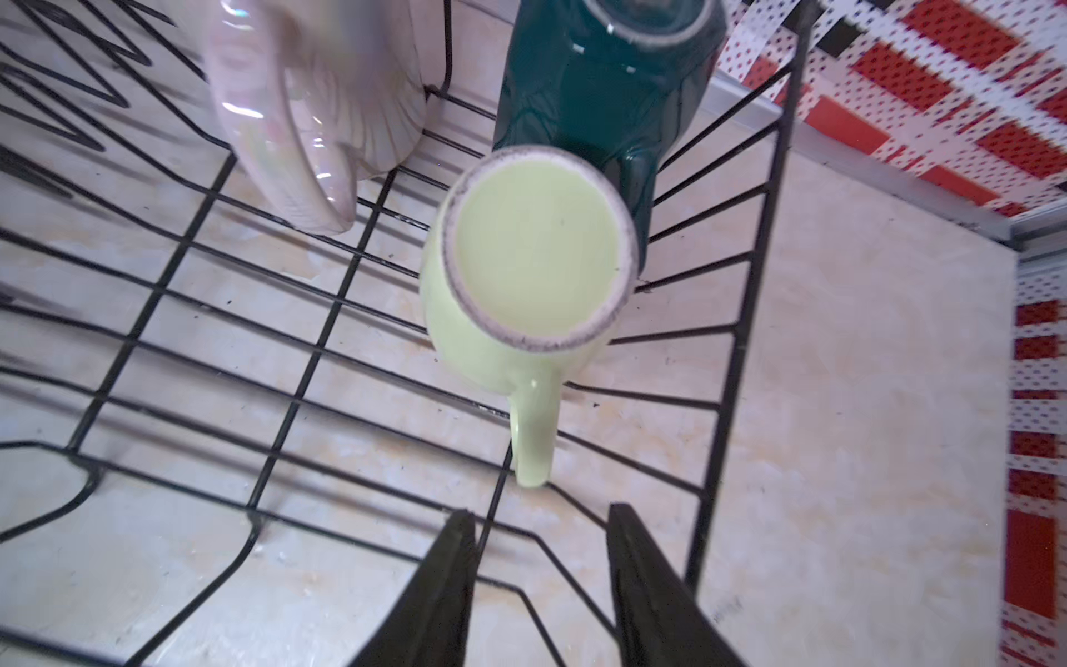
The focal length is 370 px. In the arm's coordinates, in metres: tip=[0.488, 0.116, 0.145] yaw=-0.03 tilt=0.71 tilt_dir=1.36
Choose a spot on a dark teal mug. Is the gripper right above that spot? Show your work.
Dark teal mug: at (609, 68)
Going straight down, the gripper lands at: (502, 471)
Gap right in the image: about 0.022 m
Gap up in the image: about 0.130 m
Image right, in the arm's axes = (cos(yaw), sin(yaw)) = (cos(-0.03), sin(-0.03)) = (1.000, -0.030)
Image up, in the arm's axes = (-sin(yaw), cos(yaw)) = (0.030, 1.000)
Move = gap right * image right + gap up * image up = 0.022 * (1.000, -0.030) + 0.130 * (0.030, 1.000) = (0.026, 0.129) m
Target = tip + move = (0.488, 0.116) + (0.026, 0.129) = (0.514, 0.245) m
Distance to move = sqrt(0.026^2 + 0.129^2) = 0.132 m
Lined up (within 0.02 m)? 0.132 >= 0.02, so no
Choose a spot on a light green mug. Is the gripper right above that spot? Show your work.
Light green mug: at (528, 279)
Going straight down, the gripper lands at: (502, 471)
Gap right in the image: about -0.003 m
Gap up in the image: about 0.065 m
Image right, in the arm's axes = (cos(yaw), sin(yaw)) = (cos(-0.03), sin(-0.03)) = (1.000, -0.030)
Image up, in the arm's axes = (-sin(yaw), cos(yaw)) = (0.030, 1.000)
Move = gap right * image right + gap up * image up = -0.003 * (1.000, -0.030) + 0.065 * (0.030, 1.000) = (-0.001, 0.065) m
Target = tip + move = (0.488, 0.116) + (-0.001, 0.065) = (0.487, 0.181) m
Distance to move = sqrt((-0.001)^2 + 0.065^2) = 0.065 m
Lined up (within 0.02 m)? 0.065 >= 0.02, so no
